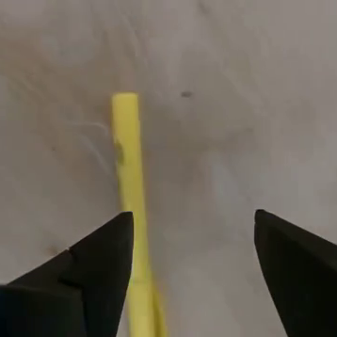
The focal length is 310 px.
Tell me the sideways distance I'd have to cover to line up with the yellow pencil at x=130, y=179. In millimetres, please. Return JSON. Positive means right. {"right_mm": -24}
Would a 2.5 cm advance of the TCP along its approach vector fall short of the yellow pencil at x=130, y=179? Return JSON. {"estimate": false}
